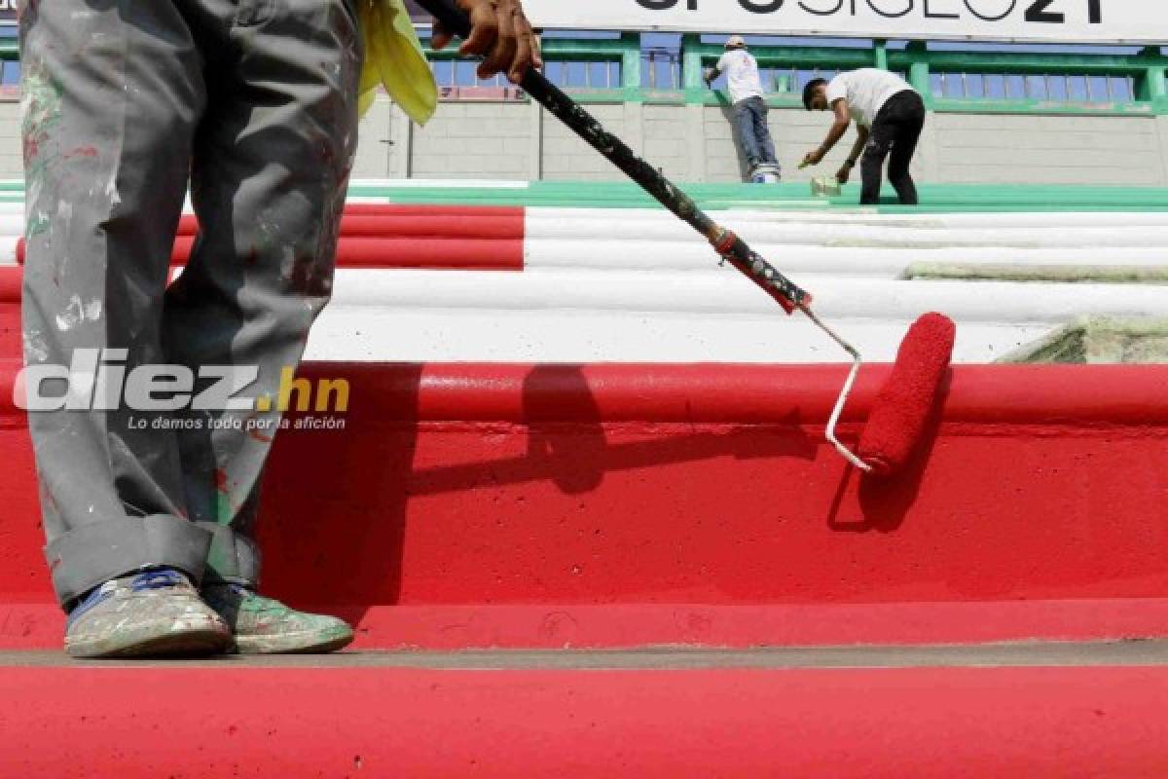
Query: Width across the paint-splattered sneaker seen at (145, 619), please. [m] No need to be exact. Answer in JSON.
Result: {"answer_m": 0.10}
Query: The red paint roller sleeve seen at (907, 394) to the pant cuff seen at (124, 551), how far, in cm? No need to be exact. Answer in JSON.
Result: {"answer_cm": 109}
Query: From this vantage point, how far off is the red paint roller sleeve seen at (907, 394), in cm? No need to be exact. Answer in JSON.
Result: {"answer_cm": 233}
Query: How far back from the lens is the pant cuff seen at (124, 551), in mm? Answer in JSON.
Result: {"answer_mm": 1926}
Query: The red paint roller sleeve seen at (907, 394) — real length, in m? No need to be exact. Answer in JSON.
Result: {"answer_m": 0.25}
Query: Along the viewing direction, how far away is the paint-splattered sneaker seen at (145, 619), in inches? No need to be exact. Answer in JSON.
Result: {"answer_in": 73}
